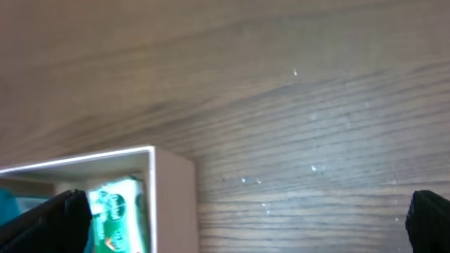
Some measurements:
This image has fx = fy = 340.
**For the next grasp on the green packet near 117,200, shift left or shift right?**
Left.

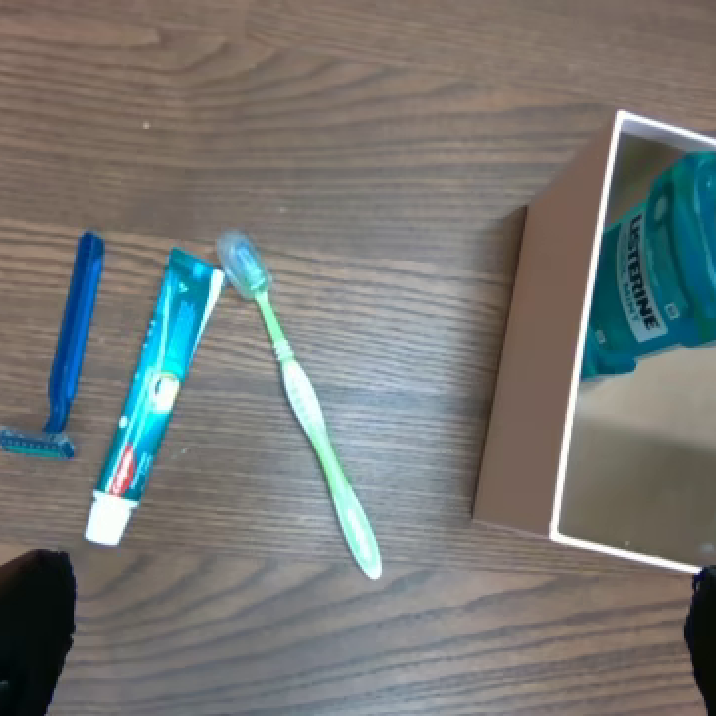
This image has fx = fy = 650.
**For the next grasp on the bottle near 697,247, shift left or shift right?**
Right.

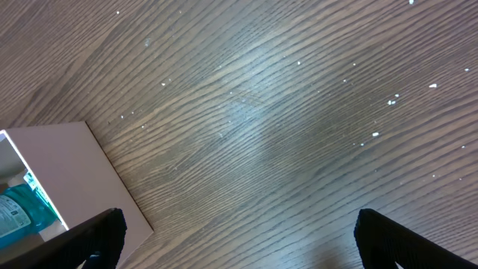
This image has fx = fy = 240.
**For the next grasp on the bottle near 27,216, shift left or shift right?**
Left.

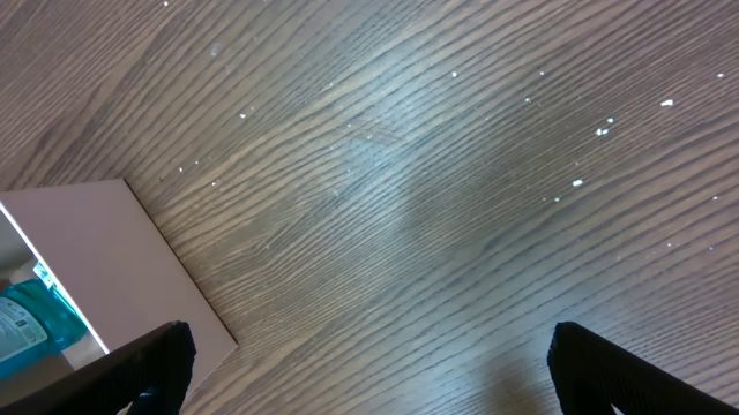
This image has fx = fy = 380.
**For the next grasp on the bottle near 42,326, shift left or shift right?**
Left.

